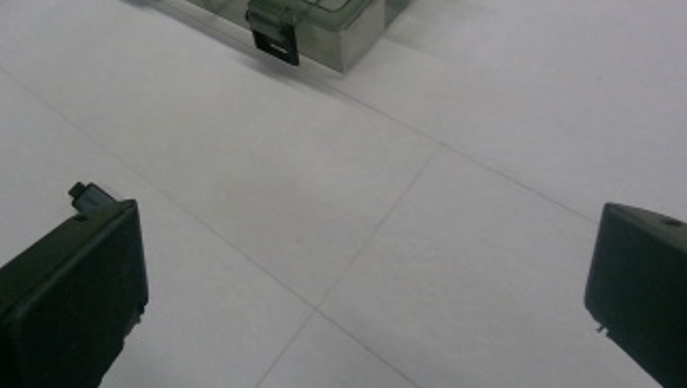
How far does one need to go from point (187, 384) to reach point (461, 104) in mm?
171

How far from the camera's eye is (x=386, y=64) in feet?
0.780

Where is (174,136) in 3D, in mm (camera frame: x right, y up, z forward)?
(-86, 29, 232)

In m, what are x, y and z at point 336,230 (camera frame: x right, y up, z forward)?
(-0.004, -0.016, 0.199)

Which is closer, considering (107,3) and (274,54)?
(274,54)

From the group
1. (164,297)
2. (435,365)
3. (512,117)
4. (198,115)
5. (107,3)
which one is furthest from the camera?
(107,3)

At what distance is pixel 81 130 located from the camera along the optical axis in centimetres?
24.1

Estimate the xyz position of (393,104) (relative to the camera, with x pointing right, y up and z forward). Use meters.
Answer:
(0.024, 0.043, 0.226)

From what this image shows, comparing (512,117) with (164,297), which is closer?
(164,297)

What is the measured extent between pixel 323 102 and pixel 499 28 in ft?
0.326

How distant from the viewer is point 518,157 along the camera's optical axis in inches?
8.12

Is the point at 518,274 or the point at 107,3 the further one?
the point at 107,3

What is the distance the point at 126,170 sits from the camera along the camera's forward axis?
226 mm

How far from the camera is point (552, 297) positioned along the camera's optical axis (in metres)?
0.178

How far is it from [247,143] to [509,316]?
0.140 m

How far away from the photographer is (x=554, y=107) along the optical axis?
216mm

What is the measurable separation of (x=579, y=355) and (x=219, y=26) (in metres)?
0.241

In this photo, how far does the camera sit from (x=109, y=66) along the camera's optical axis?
26.0cm

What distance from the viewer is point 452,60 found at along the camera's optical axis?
235 mm

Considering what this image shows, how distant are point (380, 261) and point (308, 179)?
0.168 ft

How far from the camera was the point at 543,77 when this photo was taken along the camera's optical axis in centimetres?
22.4

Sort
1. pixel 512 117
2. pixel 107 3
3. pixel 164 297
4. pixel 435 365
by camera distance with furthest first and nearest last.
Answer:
pixel 107 3, pixel 512 117, pixel 164 297, pixel 435 365

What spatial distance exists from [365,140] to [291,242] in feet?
0.196
